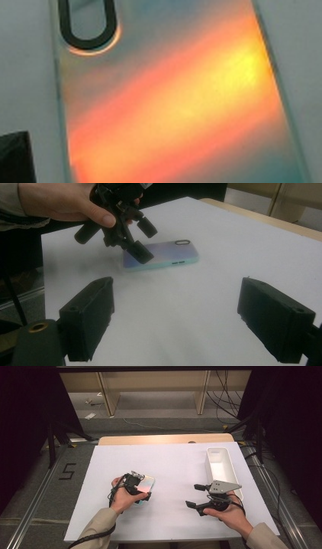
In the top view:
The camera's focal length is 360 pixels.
measured depth of the phone case at (188, 150) (centimeters): 12.4
measured depth of the surface at (138, 49) (centimeters): 14.0
measured depth of the surface at (75, 82) (centimeters): 13.5
